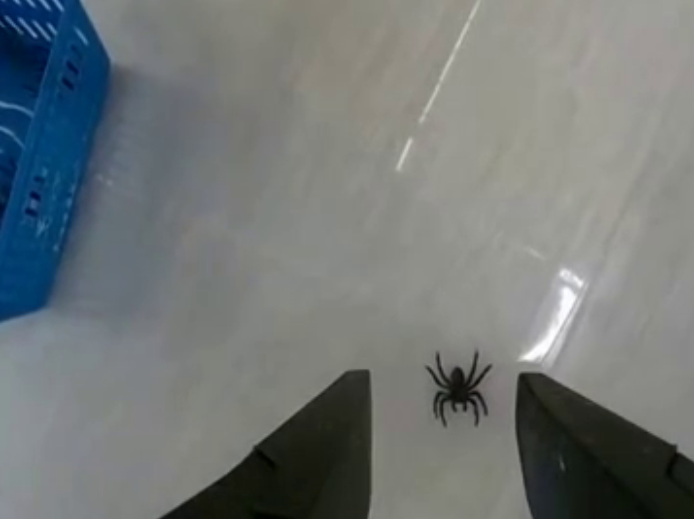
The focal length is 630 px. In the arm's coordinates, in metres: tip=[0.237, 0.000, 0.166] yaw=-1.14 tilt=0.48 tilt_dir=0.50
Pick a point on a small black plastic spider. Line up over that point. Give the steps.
Small black plastic spider: at (459, 385)
Spot straight below the gripper: (427, 382)
Gap right in the picture ≈ 0.013 m
Gap up in the picture ≈ -0.002 m
Picture right, in the arm's axes = (cos(yaw), sin(yaw)) = (cos(-1.14), sin(-1.14)) = (0.418, -0.909)
Picture up, in the arm's axes = (-sin(yaw), cos(yaw)) = (0.909, 0.418)
Move = gap right * picture right + gap up * picture up = 0.013 * (0.418, -0.909) + (-0.002) * (0.909, 0.418) = (0.004, -0.013) m
Goal = tip + move = (0.237, 0.000) + (0.004, -0.013) = (0.241, -0.013) m
Distance to move = sqrt(0.004^2 + (-0.013)^2) = 0.014 m
Lined up before the move (within 0.02 m)? 0.014 < 0.02, so yes
